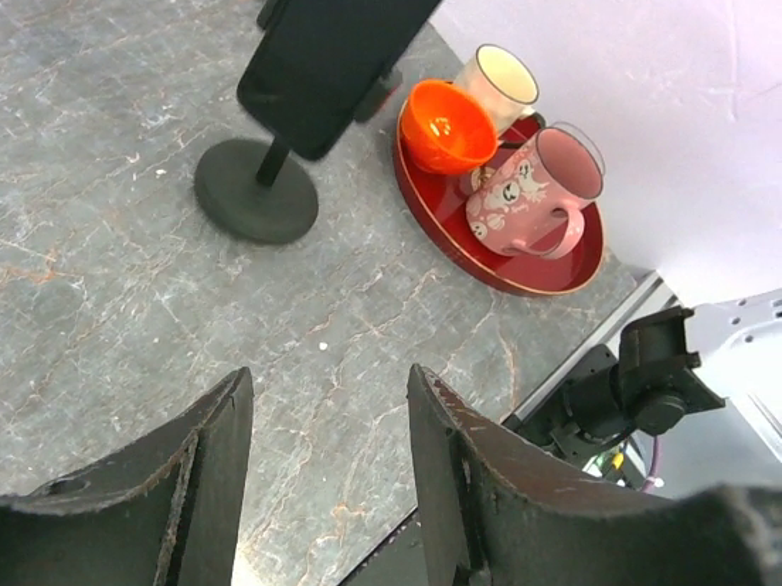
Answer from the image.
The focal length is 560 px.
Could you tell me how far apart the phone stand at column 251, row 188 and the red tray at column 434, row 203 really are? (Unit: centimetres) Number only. 22.2
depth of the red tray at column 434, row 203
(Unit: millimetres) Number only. 605
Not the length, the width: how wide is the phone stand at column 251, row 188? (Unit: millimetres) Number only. 108
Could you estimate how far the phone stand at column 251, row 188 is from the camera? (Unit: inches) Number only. 18.7
